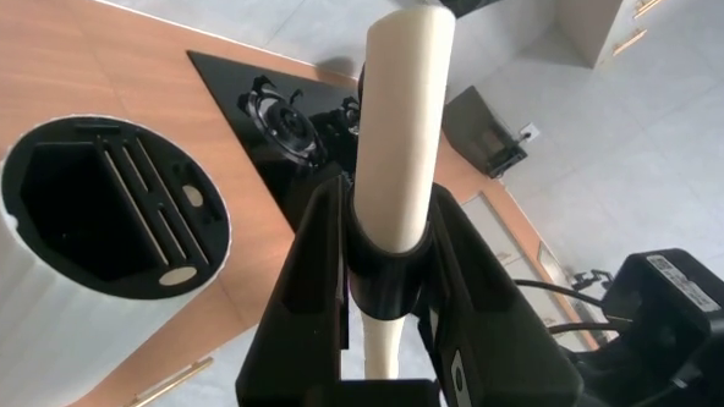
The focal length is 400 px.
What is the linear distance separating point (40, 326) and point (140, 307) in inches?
2.26

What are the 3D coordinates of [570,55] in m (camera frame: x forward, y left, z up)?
(1.769, -0.913, 0.649)

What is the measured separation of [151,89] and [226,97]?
5.64 inches

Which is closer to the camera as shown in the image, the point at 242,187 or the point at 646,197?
the point at 242,187

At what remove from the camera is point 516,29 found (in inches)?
62.87

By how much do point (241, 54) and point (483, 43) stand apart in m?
1.079

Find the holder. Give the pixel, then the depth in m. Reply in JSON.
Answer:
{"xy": [61, 306], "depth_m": 0.213}

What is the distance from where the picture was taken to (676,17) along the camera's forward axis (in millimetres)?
1600

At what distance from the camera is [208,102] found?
66.5cm

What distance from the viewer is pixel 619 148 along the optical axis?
174.3cm

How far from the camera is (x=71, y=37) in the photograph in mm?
521

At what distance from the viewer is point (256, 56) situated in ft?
2.804

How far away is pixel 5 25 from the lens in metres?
0.462

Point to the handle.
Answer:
(404, 146)

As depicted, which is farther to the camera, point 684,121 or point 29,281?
point 684,121

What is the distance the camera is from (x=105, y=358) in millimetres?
272

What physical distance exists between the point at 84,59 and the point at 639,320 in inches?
25.88

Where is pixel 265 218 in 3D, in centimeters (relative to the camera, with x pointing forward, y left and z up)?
(63.3, 15.3, -2.3)

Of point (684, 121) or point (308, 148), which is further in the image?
point (684, 121)
